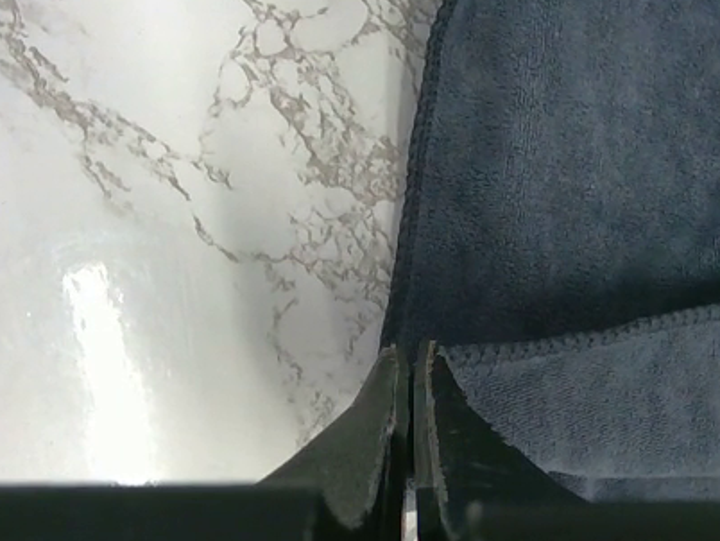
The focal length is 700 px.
How far off is pixel (81, 128) from whoever took this picture?
195 millimetres
Work out how far pixel (316, 24) is from the camera's viewpoint.
203 millimetres
Depth of pixel (522, 38) from the viewer?
204 millimetres
How far away from the viewer does pixel (342, 226) sit?
211 millimetres
How far does pixel (602, 76) lie from the point of view of this shot?
212 millimetres
